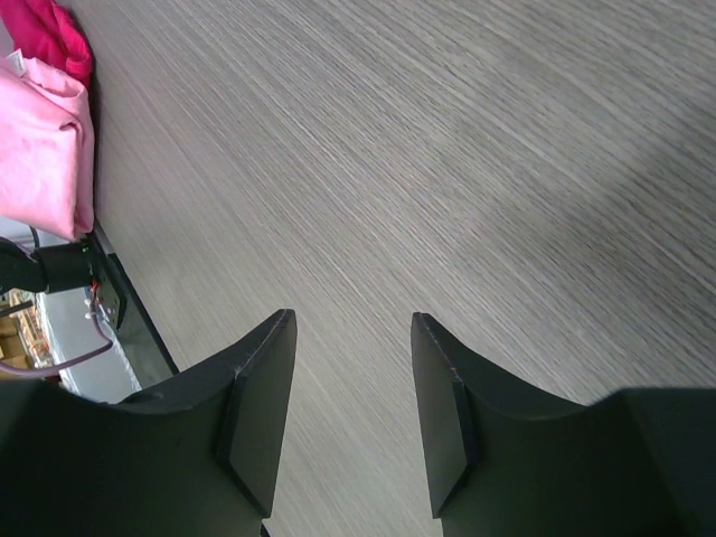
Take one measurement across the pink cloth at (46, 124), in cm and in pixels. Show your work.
Physical span ≈ 19.5 cm
Endpoints: (46, 65), (46, 231)
Span in the image = 231 − 65 = 166 px
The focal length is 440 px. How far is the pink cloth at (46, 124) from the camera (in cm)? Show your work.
Depth = focal length × physical span / span in the image = 440 × 19.5 / 166 = 51.7 cm
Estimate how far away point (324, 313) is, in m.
0.28
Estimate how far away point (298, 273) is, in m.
0.29
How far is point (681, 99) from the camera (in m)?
0.13
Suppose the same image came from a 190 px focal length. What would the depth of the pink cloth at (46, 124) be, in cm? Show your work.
Depth = focal length × physical span / span in the image = 190 × 19.5 / 166 = 22.3 cm
